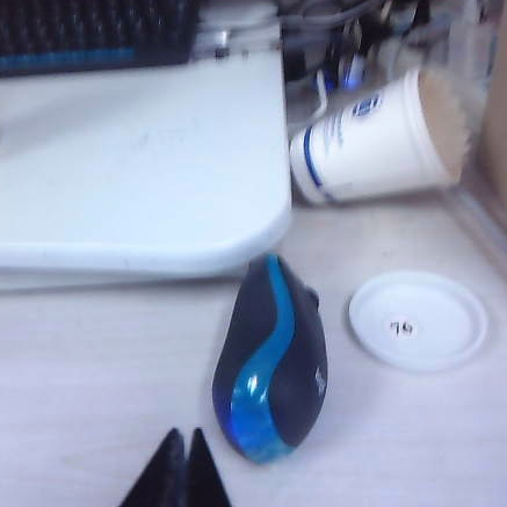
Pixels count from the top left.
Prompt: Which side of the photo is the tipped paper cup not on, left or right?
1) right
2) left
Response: 2

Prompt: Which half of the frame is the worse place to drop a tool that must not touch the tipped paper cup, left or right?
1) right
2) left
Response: 1

